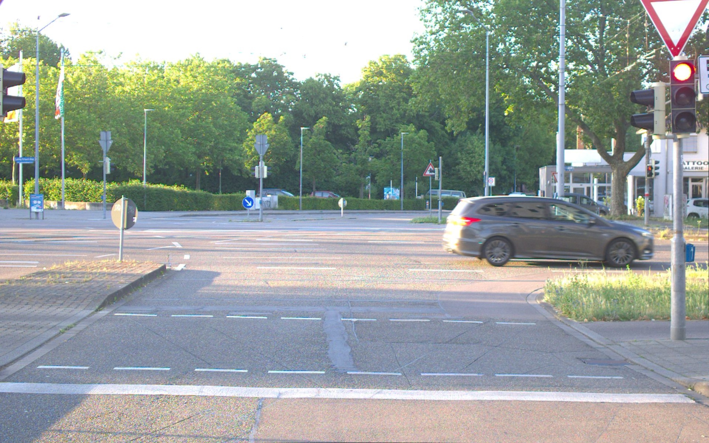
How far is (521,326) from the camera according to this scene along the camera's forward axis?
16110 mm

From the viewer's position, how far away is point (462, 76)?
6811 centimetres

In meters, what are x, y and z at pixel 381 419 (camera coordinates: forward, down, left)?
(9.10, 1.45, -0.21)

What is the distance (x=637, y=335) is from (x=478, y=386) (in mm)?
4675

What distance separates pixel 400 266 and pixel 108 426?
17559 mm

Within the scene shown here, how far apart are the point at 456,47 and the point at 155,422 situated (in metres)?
58.5

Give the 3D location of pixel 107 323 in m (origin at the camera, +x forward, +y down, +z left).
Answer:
(14.86, 1.24, 2.87)

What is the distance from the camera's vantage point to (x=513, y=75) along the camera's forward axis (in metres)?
65.9

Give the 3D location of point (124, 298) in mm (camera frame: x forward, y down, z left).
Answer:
(17472, 1114, 3138)

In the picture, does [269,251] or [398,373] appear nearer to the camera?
[398,373]

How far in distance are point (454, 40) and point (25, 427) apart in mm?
62915

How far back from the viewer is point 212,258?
2712cm

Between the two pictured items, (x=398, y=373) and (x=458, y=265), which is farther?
(x=458, y=265)

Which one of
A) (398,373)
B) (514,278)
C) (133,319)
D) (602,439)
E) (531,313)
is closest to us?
(602,439)

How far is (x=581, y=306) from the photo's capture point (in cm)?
1700

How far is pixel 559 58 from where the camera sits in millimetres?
64424

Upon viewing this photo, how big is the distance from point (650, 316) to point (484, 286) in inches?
222

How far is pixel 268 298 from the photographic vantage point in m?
18.5

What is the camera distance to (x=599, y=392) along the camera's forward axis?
34.9 feet

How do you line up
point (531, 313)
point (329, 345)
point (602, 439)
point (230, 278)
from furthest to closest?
point (230, 278)
point (531, 313)
point (329, 345)
point (602, 439)

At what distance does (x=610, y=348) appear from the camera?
553 inches

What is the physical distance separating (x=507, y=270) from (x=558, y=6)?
42.6 metres

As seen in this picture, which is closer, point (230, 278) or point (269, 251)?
point (230, 278)
